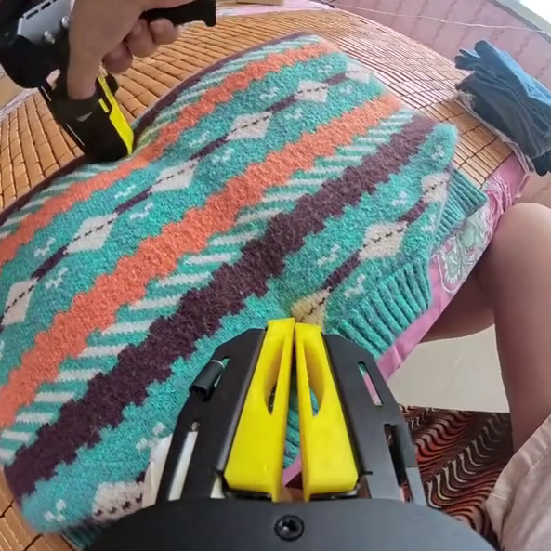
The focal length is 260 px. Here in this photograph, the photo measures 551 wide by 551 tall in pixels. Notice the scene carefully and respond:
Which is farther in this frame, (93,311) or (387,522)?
(93,311)

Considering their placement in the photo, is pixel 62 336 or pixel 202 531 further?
pixel 62 336

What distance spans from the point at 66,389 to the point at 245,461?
156 millimetres

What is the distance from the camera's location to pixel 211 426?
0.067 metres

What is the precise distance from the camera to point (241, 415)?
0.072 meters

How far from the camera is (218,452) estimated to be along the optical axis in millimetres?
60

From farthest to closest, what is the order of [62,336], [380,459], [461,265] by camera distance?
[461,265] > [62,336] > [380,459]

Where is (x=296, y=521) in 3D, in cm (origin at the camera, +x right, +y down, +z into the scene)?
(0.3, 5.1, 3.9)

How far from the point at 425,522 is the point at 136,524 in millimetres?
65

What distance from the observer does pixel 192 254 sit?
0.593ft

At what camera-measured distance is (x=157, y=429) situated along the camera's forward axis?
130mm

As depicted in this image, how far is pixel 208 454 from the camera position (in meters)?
0.059

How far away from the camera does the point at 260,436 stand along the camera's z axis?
0.066m

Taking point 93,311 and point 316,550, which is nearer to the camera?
point 316,550

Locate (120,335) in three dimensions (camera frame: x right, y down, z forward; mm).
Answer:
(-103, 36, 154)

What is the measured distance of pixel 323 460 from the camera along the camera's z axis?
2.26 inches

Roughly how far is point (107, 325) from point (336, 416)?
159 millimetres

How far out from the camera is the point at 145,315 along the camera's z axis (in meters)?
0.161

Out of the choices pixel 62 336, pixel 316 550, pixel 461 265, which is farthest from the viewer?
pixel 461 265

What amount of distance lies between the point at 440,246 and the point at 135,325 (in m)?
0.250

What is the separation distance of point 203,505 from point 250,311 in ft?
0.413

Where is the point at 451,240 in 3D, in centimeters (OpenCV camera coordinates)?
(16.3, -3.9, 21.4)

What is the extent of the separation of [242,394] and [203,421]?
0.051 feet
